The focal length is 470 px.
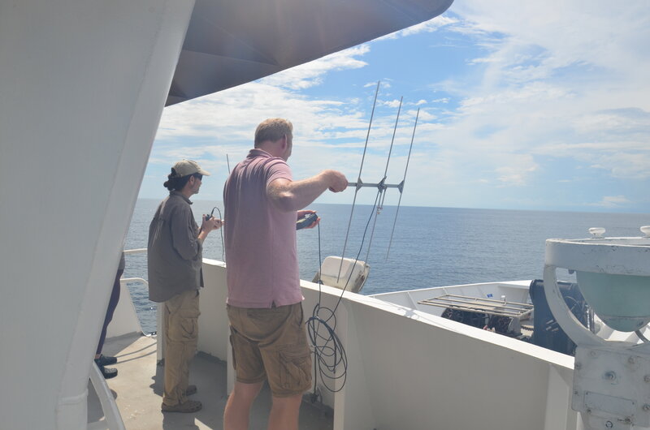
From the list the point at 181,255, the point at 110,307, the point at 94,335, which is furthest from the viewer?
the point at 110,307

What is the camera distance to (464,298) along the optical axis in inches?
291

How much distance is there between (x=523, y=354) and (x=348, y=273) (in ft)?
5.55

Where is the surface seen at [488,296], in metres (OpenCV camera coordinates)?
(2.98, 1.48, 8.50)

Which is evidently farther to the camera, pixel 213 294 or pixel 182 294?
pixel 213 294

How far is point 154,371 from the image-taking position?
3602 millimetres

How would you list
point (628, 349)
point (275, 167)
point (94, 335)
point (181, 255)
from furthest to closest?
point (181, 255)
point (275, 167)
point (628, 349)
point (94, 335)

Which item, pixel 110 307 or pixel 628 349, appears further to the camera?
pixel 110 307

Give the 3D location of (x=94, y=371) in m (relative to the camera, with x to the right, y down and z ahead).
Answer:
(-0.54, 0.36, 1.09)

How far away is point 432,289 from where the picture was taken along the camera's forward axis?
8328mm

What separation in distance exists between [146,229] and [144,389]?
6134 centimetres

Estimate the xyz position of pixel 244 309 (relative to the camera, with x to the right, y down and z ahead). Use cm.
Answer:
(-32, 38, 189)

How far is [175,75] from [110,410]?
182cm

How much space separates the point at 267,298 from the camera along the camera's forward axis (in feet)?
6.04

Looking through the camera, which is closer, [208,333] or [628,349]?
[628,349]

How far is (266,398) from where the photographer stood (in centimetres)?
307

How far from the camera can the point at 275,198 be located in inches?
62.8

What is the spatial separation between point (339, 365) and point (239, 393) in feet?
2.16

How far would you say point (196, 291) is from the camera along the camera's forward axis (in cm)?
292

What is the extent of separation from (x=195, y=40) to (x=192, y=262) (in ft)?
4.60

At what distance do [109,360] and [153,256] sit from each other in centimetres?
144

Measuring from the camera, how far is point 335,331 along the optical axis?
2568 millimetres

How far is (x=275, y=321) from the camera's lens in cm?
186
